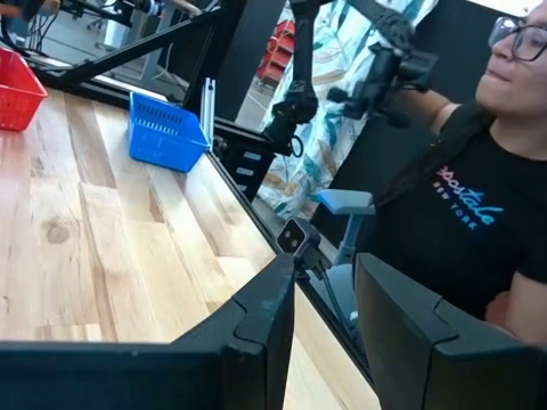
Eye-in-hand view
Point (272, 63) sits 334cm from the camera.
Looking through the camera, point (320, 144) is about 238cm away.
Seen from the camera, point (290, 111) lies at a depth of 88cm.
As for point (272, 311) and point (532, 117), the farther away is point (532, 117).
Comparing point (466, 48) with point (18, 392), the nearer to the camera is point (18, 392).
